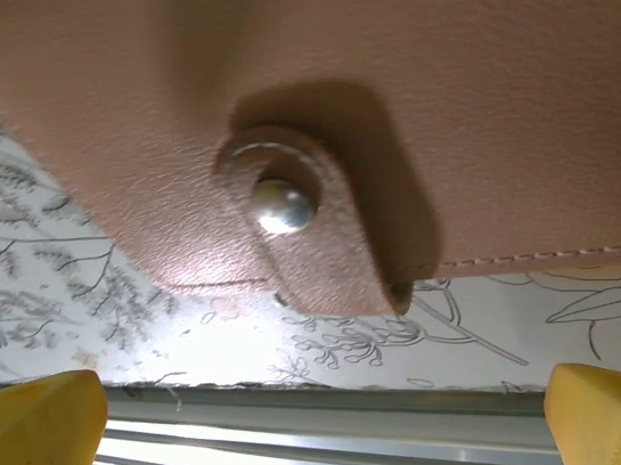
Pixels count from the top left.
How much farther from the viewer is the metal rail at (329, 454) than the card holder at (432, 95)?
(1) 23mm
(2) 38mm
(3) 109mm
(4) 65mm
3
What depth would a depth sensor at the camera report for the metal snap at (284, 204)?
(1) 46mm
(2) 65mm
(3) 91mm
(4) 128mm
2
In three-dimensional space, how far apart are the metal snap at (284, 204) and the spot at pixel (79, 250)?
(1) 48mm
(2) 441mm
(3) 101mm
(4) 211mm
3
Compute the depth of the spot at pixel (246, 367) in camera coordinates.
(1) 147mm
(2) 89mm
1
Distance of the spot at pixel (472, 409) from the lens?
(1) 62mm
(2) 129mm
2
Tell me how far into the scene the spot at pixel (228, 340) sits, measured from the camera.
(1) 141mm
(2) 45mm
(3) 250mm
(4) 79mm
1
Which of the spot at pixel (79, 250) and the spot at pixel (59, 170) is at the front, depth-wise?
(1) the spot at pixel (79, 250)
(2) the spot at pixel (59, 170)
2
